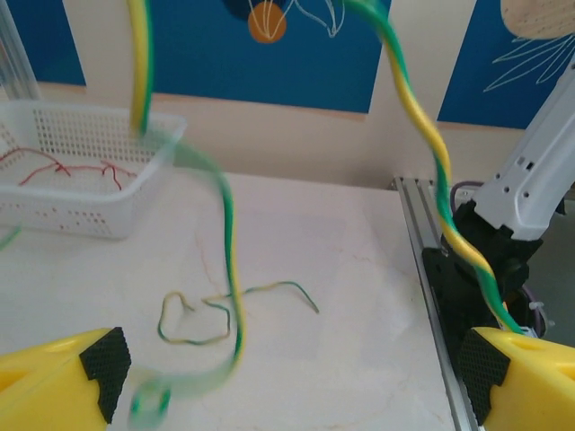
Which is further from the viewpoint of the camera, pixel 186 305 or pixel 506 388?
pixel 186 305

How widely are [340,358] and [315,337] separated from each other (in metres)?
0.038

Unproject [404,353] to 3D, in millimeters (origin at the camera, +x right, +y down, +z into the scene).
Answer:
(134, 158, 402)

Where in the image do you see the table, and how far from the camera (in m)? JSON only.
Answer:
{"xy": [296, 373], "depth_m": 0.377}

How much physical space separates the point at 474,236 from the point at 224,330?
0.302 meters

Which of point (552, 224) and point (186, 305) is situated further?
point (552, 224)

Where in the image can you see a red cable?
(54,166)

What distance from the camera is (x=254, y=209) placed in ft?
1.956

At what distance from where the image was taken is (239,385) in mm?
362

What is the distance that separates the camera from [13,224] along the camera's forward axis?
509mm

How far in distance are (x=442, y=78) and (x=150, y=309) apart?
1.872ft

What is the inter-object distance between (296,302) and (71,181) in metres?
0.454

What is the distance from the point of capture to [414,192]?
26.35 inches

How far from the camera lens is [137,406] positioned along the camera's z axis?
34.0cm

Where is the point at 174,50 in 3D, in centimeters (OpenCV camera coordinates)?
(-19.5, -28.2, 60.3)

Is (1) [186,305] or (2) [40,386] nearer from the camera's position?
(2) [40,386]

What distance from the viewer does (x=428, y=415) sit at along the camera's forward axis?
1.150 feet

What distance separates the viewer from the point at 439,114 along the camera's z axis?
2.053 feet

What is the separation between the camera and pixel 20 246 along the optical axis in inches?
19.44
